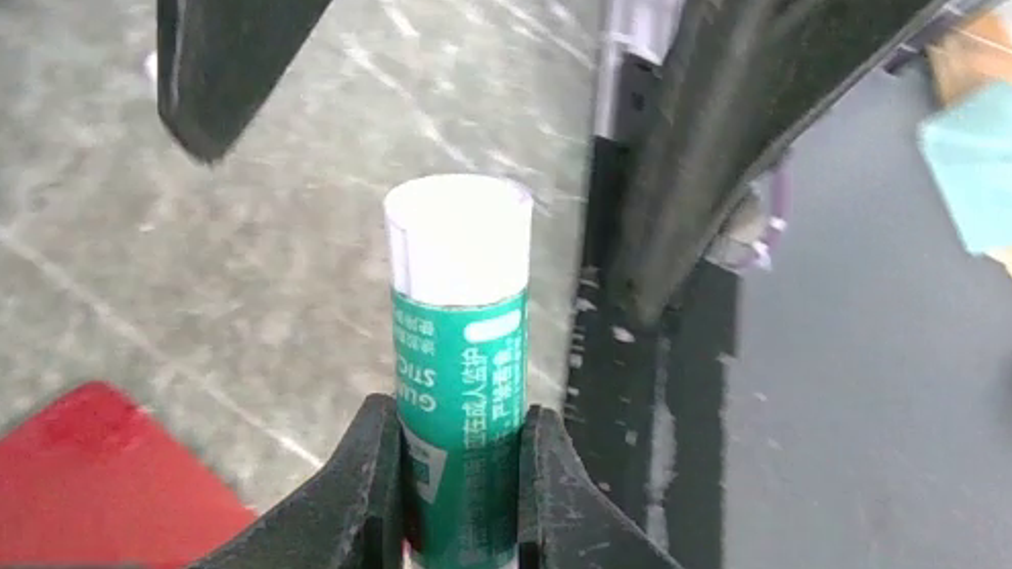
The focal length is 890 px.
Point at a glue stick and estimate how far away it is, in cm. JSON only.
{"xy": [458, 217], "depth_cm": 10.9}
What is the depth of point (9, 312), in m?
0.413
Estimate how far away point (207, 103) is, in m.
0.138
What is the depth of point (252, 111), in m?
0.148
